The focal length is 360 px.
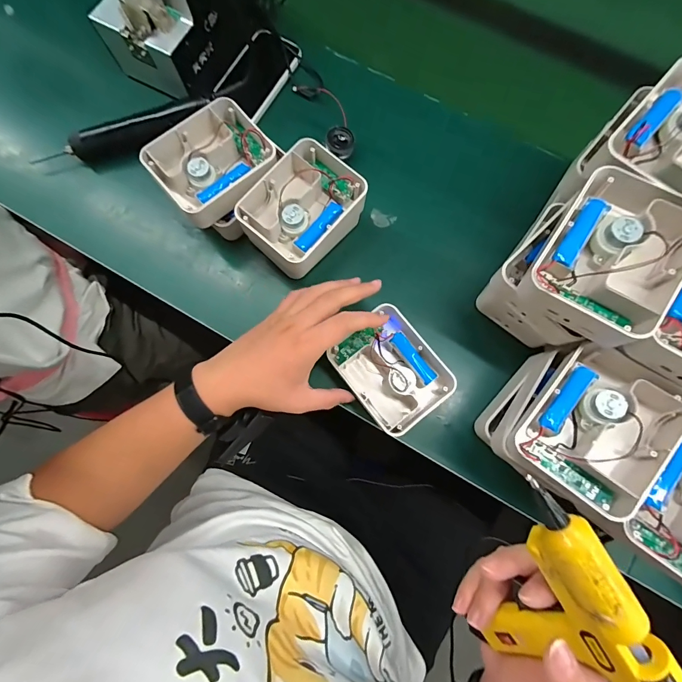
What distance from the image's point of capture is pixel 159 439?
38.2cm

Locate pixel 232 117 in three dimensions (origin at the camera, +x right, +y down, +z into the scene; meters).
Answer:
(-0.129, -0.264, 0.424)

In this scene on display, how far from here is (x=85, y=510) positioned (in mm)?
350

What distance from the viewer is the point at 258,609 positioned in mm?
302

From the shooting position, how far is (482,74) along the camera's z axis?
54.3cm

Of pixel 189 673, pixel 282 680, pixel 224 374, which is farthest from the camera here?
pixel 224 374

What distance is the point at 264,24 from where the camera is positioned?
0.519m

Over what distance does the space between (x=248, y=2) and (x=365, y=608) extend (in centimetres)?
77.3

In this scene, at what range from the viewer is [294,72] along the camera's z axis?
0.514 m

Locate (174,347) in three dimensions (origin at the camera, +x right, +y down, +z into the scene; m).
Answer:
(-0.289, 0.011, 0.624)

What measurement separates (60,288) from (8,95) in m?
0.284

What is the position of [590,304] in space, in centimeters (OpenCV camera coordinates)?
(21.0, -3.0, 30.1)

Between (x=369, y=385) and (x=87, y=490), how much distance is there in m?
0.311

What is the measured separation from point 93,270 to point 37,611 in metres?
0.542

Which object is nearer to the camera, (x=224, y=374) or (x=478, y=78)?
(x=224, y=374)

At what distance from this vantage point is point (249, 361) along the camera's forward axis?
35.1cm

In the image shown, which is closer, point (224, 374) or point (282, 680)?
point (282, 680)

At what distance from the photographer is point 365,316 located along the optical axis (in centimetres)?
36.8

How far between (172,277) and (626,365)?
0.503 m

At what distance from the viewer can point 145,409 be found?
373 mm

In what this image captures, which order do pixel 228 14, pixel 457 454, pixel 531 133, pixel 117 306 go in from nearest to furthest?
pixel 457 454 < pixel 228 14 < pixel 531 133 < pixel 117 306

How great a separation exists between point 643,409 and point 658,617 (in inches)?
48.84
